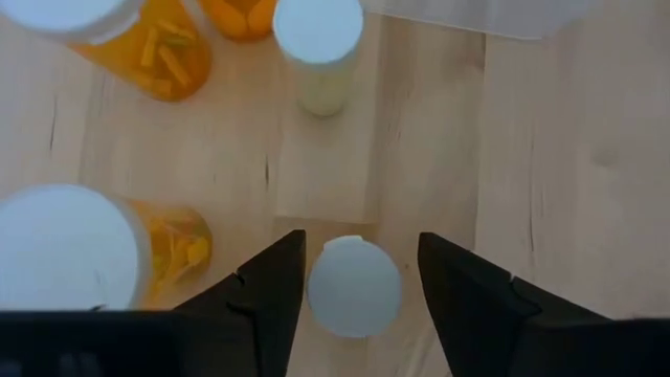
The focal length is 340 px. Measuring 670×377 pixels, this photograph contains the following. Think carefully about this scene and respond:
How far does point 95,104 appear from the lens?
15.5cm

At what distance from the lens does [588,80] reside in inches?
6.39

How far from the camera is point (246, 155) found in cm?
15.5

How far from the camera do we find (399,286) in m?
0.090

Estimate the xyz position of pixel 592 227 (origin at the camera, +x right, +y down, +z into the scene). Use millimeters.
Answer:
(119, 17, 157)

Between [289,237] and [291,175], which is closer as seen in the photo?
[289,237]

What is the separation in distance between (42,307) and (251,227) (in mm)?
78

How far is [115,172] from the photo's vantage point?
0.153 metres

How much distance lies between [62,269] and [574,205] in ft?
0.641

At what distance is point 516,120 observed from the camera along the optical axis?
160 millimetres

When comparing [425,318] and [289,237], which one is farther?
[425,318]

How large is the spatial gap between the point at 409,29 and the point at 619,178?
122 mm

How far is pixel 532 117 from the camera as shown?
0.525 feet

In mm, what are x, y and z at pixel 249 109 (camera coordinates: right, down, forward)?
(-41, -38, 157)

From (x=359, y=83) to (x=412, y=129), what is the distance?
0.033 metres

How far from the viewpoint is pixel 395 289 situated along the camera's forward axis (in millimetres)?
89

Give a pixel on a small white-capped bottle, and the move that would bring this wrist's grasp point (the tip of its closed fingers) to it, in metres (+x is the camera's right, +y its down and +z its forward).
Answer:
(354, 287), offset (-0.006, 0.006, -0.022)
